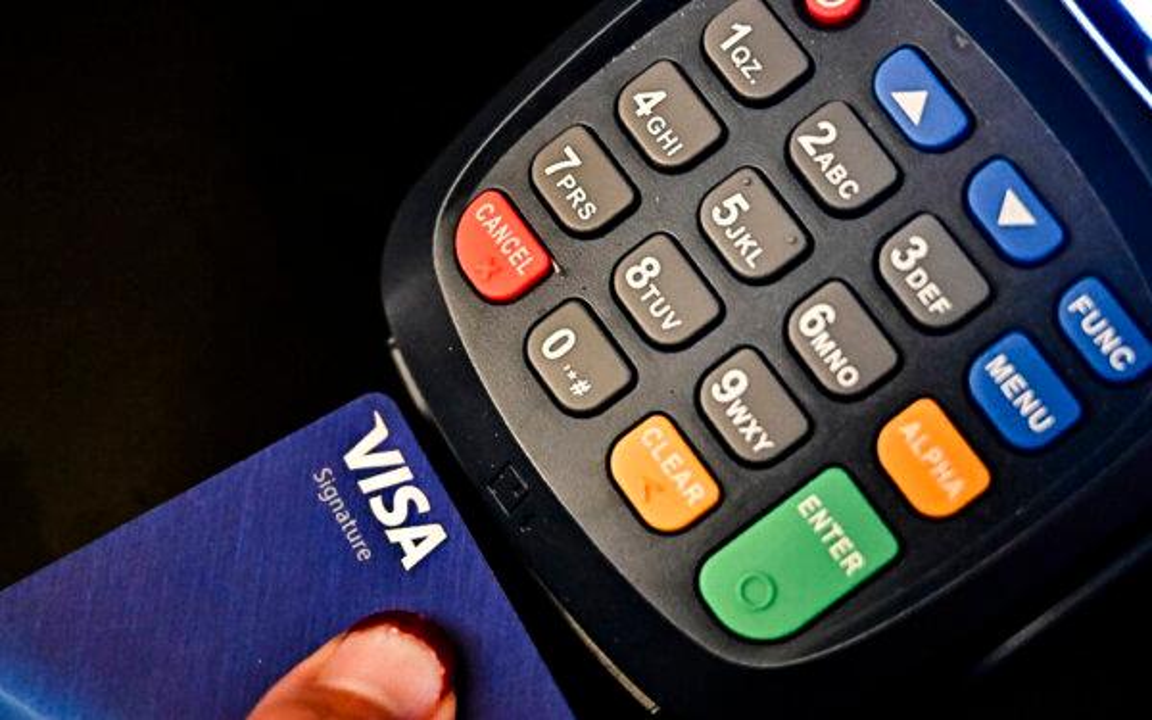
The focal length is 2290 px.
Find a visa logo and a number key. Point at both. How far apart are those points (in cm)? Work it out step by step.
Visa logo: pixel (398, 496), depth ≈ 31.9 cm
Number key: pixel (751, 227), depth ≈ 30.0 cm
Gap across the image ≈ 6.0 cm
Depth gap = 31.9 - 30.0 = 1.9 cm
Distance = sqrt(gap across the image^2 + depth gap^2) = sqrt(6.0^2 + 1.9^2) = 6.3 cm
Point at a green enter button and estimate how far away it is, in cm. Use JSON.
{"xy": [797, 559], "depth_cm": 29.4}
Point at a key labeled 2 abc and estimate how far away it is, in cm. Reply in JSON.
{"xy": [841, 160], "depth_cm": 29.7}
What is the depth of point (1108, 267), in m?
0.288
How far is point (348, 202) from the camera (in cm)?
34.7
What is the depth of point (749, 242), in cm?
29.9
